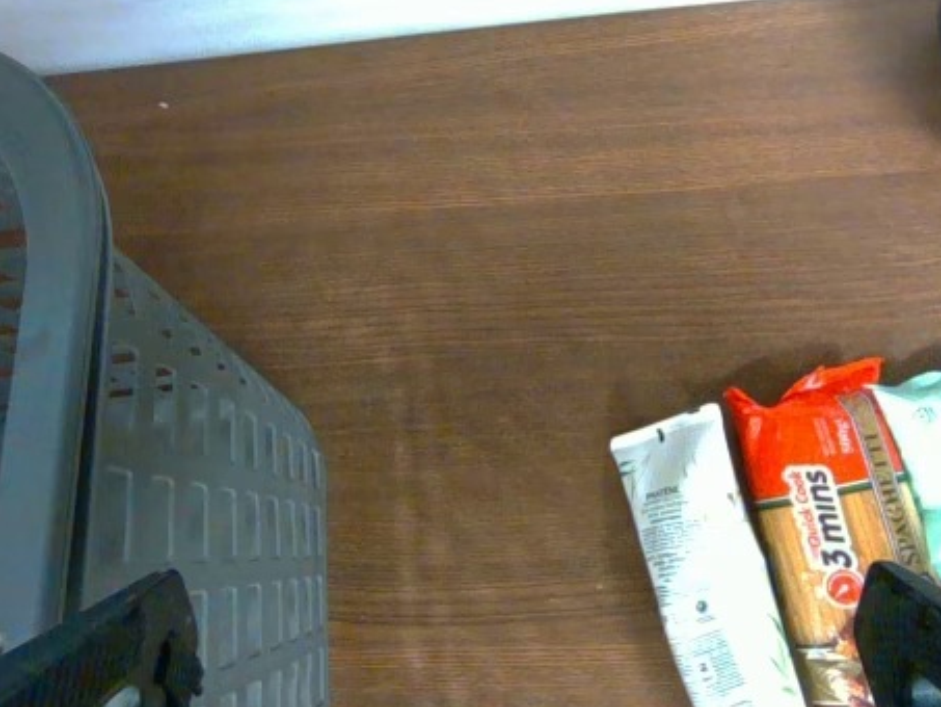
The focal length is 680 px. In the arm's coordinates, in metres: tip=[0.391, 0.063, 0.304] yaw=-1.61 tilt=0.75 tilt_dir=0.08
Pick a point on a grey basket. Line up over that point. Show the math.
Grey basket: pixel (63, 352)
Going straight down, the gripper lands at: (583, 575)
Gap right in the image ≈ -0.105 m
Gap up in the image ≈ 0.048 m
Image right, in the arm's axes = (cos(yaw), sin(yaw)) = (cos(-1.61), sin(-1.61)) = (-0.039, -0.999)
Image up, in the arm's axes = (-sin(yaw), cos(yaw)) = (0.999, -0.039)
Move = gap right · image right + gap up · image up = -0.105 · (-0.039, -0.999) + 0.048 · (0.999, -0.039) = (0.052, 0.103) m
Goal = tip + move = (0.391, 0.063) + (0.052, 0.103) = (0.443, 0.166) m
Length of the move = √(0.052² + 0.103²) = 0.115 m
Lined up already (within 0.02 m)? 0.115 ≥ 0.02, so no
